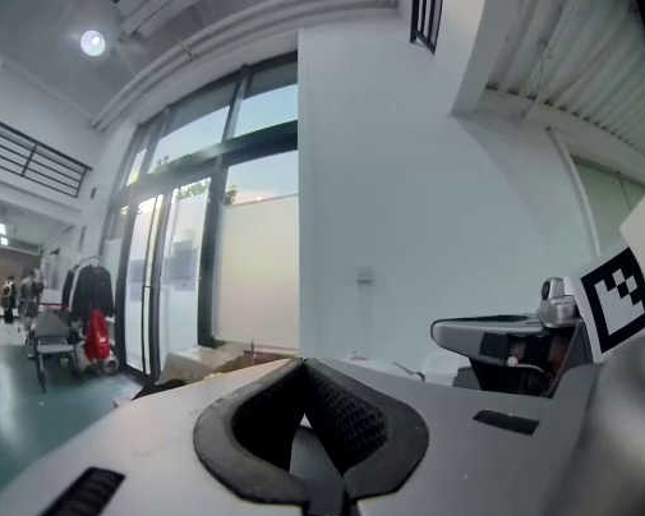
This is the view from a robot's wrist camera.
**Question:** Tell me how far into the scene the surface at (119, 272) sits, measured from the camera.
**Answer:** 1.74 meters

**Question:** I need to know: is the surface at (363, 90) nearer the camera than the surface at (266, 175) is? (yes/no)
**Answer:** yes

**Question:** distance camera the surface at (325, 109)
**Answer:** 1.32 meters

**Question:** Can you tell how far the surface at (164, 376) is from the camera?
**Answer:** 0.90 meters

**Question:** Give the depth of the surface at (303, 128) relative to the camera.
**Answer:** 1.31 meters

